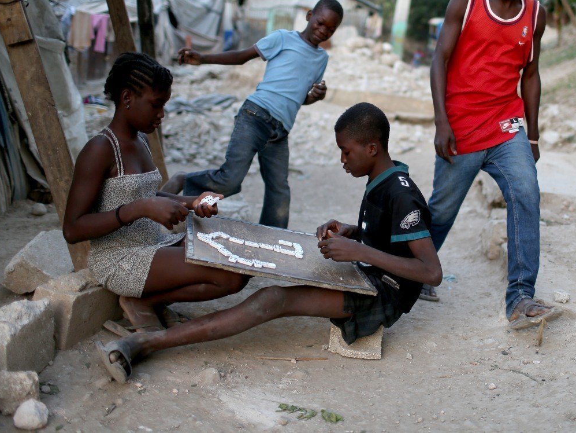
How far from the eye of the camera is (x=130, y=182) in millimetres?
2581

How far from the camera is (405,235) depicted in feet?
8.08

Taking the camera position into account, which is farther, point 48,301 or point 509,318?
point 509,318

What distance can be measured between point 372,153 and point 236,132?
1.57 meters

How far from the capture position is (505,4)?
118 inches

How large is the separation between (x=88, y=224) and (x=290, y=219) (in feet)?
11.4

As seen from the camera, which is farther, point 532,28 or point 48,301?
point 532,28

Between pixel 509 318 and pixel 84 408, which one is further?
pixel 509 318

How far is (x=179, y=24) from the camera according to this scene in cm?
2021

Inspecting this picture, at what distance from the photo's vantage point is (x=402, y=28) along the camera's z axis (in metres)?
21.3

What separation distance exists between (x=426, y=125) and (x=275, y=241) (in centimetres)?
861

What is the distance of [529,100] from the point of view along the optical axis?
10.7 feet

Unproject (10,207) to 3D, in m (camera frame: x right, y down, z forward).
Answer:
(-2.39, -0.08, 4.61)

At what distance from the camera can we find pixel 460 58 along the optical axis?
3.16 meters

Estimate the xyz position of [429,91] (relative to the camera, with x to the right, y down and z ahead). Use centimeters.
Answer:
(329, -289, 1243)

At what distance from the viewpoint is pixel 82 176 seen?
2.44 meters

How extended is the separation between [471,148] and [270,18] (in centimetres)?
1995

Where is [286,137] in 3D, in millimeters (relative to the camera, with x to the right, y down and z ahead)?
(-13, -614, 4168)

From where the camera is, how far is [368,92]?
1143 centimetres

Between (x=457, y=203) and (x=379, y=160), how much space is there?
0.83 meters

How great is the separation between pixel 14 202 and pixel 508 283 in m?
4.06

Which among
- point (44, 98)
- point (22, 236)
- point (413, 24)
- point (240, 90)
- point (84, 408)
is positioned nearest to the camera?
point (84, 408)

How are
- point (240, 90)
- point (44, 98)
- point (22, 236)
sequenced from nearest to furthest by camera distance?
point (44, 98)
point (22, 236)
point (240, 90)
